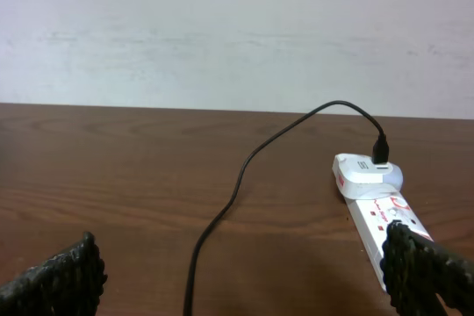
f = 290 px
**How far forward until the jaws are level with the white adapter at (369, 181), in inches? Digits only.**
8.2

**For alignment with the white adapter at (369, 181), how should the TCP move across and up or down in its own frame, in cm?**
15.0 right, 8.6 down

